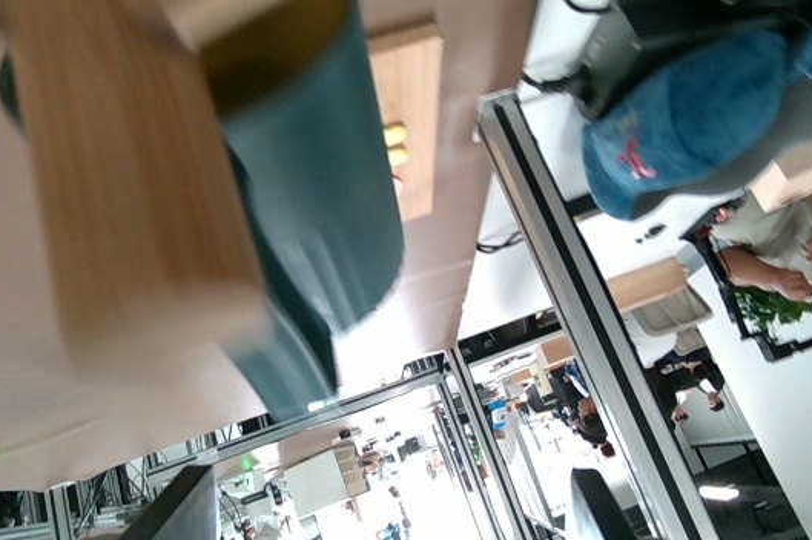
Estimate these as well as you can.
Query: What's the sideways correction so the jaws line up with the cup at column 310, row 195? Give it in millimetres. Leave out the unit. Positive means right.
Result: -15
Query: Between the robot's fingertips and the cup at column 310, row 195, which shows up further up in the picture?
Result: the cup at column 310, row 195
